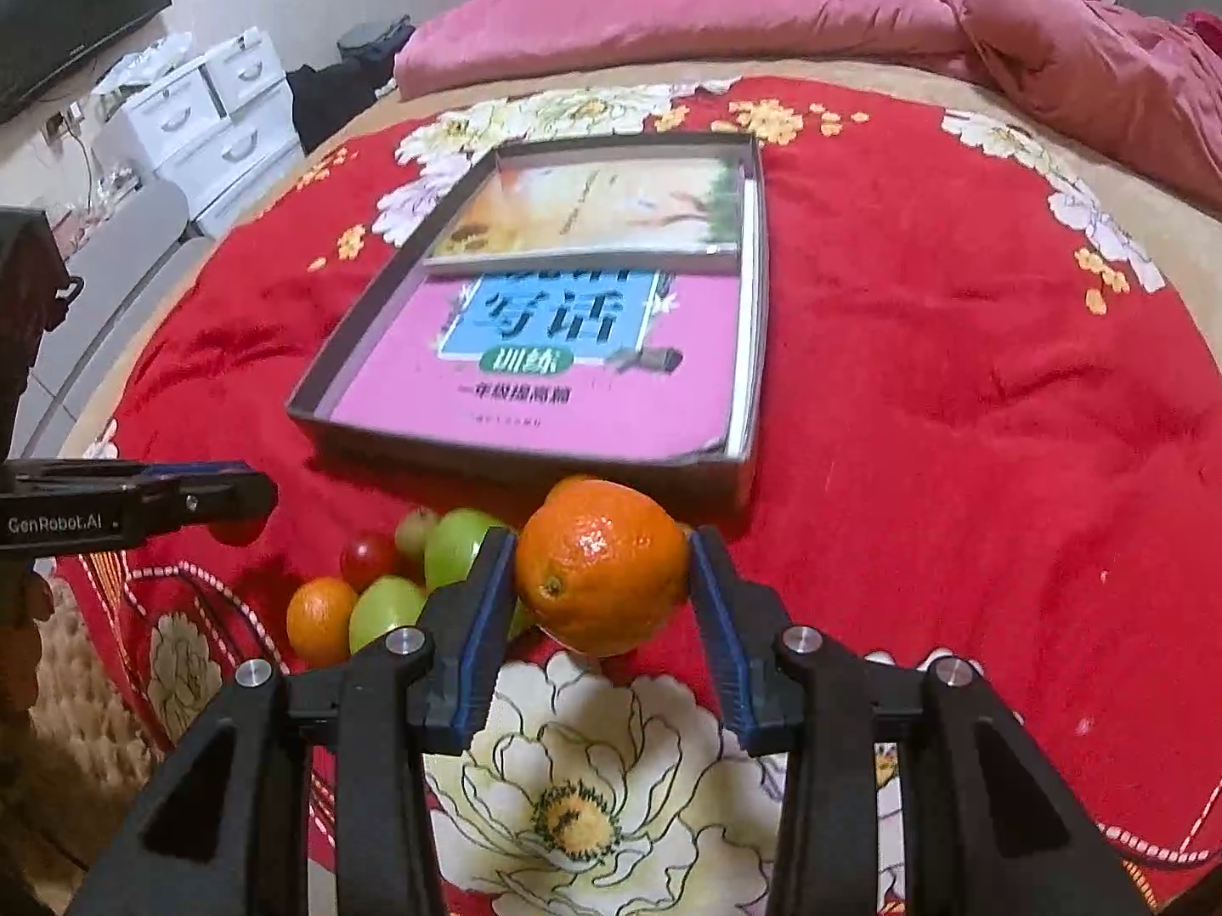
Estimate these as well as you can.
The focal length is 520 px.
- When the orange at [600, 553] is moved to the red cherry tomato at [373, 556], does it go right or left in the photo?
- left
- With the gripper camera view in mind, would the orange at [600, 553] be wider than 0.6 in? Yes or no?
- yes
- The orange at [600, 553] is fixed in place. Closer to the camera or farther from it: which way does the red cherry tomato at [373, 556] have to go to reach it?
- closer
